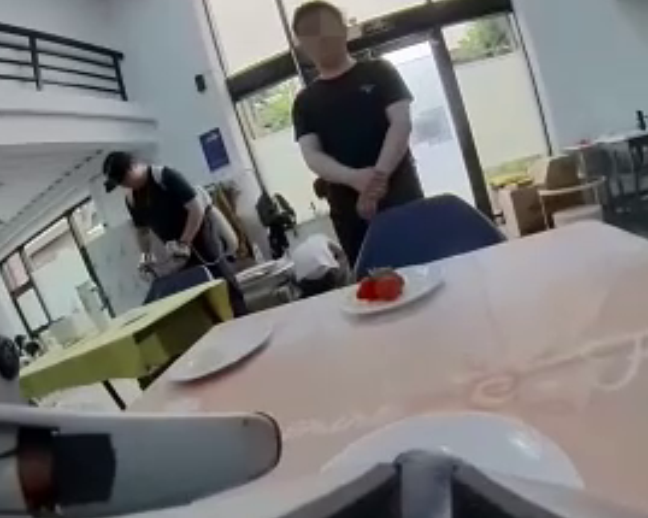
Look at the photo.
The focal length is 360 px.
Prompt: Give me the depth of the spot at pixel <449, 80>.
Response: It's about 138.8 inches away.

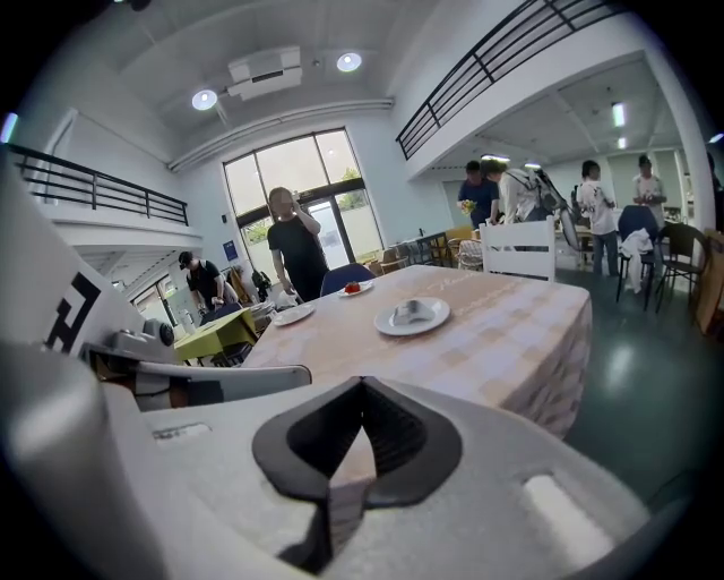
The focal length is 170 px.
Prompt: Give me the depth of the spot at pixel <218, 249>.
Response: It's about 132.0 inches away.

